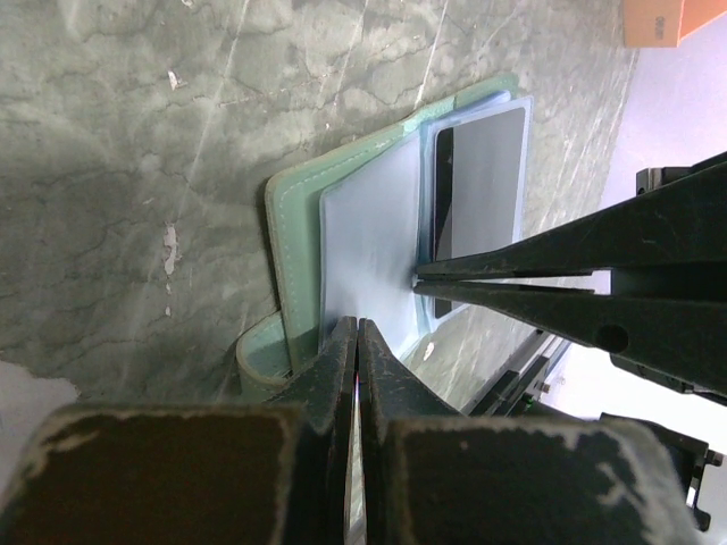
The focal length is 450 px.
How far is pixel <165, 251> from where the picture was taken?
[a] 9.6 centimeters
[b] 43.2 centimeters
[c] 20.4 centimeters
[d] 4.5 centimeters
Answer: a
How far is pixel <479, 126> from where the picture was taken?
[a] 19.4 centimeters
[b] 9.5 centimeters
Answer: a
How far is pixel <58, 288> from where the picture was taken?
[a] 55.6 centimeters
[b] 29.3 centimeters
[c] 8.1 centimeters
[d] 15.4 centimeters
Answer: c
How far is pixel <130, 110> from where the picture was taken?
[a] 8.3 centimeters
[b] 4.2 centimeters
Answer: a
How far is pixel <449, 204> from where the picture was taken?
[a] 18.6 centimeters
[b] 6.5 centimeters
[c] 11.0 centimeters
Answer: a
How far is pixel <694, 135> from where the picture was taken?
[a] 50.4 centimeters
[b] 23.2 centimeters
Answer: a
